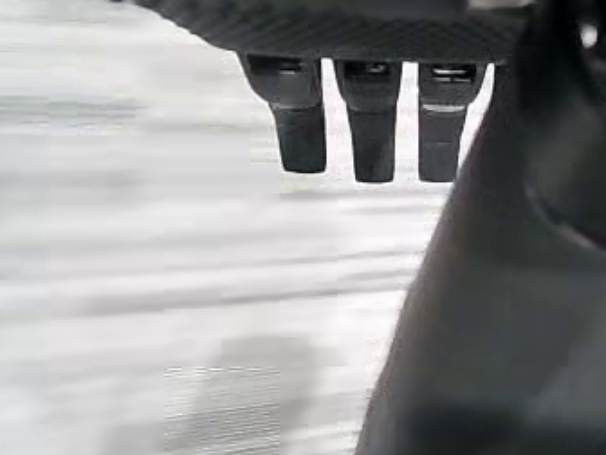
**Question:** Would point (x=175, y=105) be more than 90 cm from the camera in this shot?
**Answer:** No

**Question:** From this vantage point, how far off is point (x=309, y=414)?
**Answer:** Point (x=309, y=414) sits about 57 cm away.

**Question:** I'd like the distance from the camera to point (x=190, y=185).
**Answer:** I'd say 63 cm.

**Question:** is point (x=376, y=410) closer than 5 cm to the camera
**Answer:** No

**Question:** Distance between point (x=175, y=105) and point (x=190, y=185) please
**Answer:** Just about 9 cm.

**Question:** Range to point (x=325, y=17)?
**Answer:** About 7 cm from the camera.

